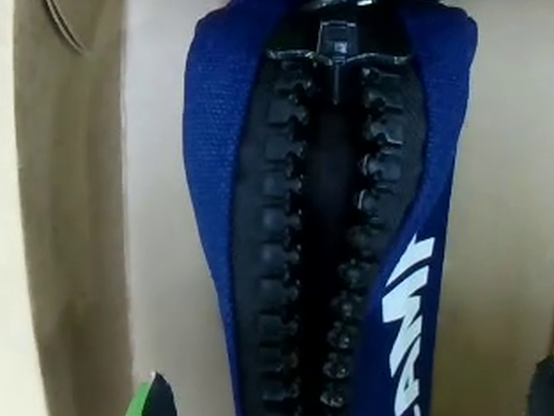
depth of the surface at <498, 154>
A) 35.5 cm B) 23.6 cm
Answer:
B) 23.6 cm
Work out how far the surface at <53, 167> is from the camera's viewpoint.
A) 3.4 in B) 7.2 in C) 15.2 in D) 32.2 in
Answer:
B) 7.2 in
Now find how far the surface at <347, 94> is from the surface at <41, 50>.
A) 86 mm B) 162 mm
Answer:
A) 86 mm
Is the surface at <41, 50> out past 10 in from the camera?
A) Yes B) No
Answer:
B) No
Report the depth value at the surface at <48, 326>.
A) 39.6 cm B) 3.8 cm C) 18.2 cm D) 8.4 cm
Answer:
C) 18.2 cm
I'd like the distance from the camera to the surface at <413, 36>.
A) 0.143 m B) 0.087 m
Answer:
A) 0.143 m
